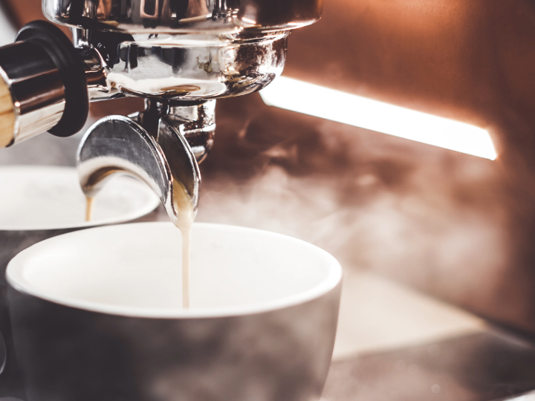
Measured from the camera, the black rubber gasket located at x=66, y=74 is 25.2 centimeters away.
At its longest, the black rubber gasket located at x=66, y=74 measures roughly 2.9 centimeters.
